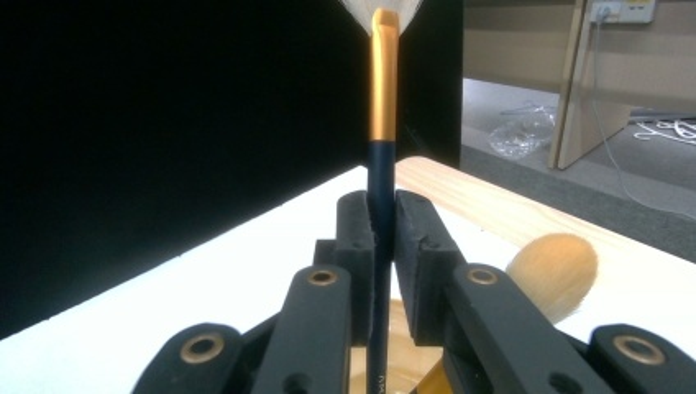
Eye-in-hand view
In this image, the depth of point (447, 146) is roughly 120.0 centimeters.
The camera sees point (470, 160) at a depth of 173.7 centimeters.
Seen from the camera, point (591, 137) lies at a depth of 154.6 centimeters.
